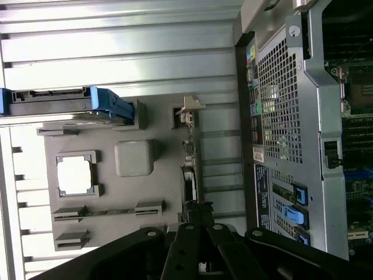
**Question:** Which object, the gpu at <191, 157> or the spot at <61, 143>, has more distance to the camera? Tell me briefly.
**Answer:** The spot at <61, 143> is further.

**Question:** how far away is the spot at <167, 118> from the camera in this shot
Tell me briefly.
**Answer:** I'd estimate 324 millimeters.

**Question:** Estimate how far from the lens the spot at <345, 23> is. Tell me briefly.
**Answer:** Somewhere near 310 millimeters.

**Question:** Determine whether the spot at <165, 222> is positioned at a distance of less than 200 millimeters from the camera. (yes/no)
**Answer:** No

